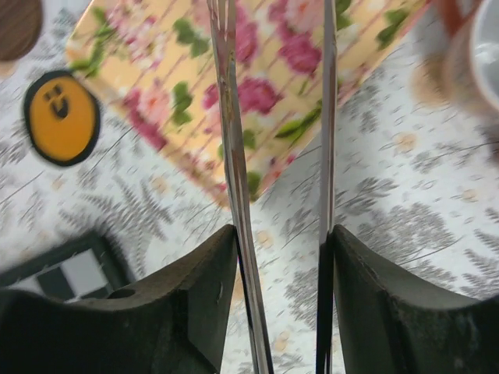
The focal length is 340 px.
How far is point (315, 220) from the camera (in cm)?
29.1
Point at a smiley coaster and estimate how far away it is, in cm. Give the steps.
Position in the image: (61, 109)
Endpoints: (29, 87), (91, 151)
Size in the image = √((91 - 29)² + (151 - 87)²) = 89 px
Physical size ≈ 8.3 cm
Distance from the camera = focal length · physical size / size in the image = 340 · 8.3 / 89 = 31.7 cm
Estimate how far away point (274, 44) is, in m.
0.268
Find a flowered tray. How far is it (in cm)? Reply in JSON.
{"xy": [139, 47], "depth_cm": 28.6}
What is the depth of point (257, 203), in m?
0.297
